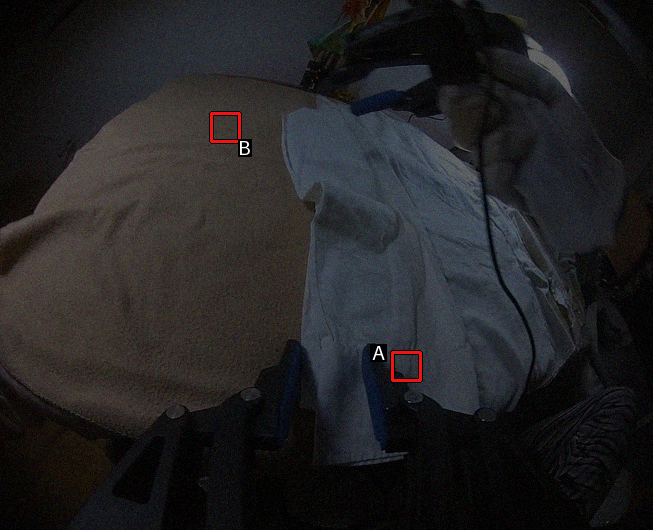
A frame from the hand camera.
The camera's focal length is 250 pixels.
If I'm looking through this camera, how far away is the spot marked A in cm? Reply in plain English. The spot marked A has a depth from the camera of 13.7 centimeters.
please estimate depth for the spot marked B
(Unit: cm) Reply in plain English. From the viewpoint of this photo, the spot marked B is 22.2 centimeters away.
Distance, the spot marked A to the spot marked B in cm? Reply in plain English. The Euclidean distance from the spot marked A to the spot marked B measures 28.6 centimeters.
